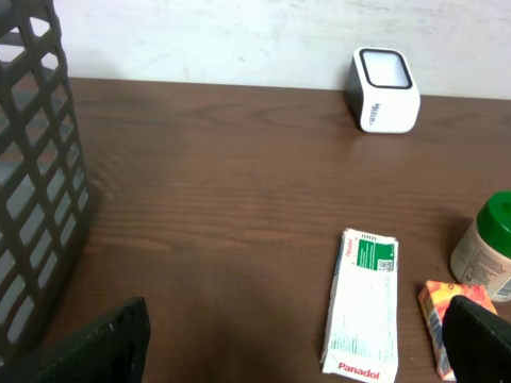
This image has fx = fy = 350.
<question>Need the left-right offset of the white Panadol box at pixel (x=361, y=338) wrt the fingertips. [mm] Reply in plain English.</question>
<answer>Lining my fingers up with the white Panadol box at pixel (x=361, y=338) takes a sideways move of 49 mm to the right.</answer>
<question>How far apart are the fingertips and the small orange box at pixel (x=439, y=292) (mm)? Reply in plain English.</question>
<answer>The distance separating the small orange box at pixel (x=439, y=292) from the fingertips is 232 mm.</answer>
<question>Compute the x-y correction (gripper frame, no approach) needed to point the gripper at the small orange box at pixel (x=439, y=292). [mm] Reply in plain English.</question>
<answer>The in-plane displacement from the gripper axis to the small orange box at pixel (x=439, y=292) amounts to 119 mm to the right and 129 mm down.</answer>
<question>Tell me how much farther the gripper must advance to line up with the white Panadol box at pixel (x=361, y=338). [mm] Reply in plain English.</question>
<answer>Along where the gripper points, the separation between its tips and the white Panadol box at pixel (x=361, y=338) is 111 mm.</answer>
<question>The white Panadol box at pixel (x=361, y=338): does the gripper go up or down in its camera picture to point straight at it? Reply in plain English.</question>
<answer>In the gripper's camera frame, the direction toward the white Panadol box at pixel (x=361, y=338) is down.</answer>
